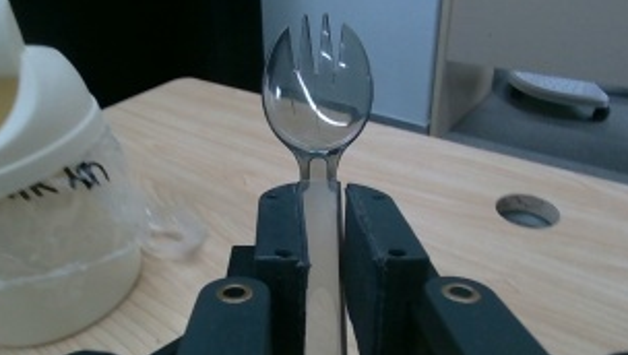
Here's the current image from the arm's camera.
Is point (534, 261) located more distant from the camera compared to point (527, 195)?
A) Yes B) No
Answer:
B) No
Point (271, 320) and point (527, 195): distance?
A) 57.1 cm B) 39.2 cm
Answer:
B) 39.2 cm
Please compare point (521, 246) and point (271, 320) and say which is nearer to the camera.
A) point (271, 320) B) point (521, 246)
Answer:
A) point (271, 320)
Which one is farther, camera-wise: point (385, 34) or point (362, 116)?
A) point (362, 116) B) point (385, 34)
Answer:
B) point (385, 34)
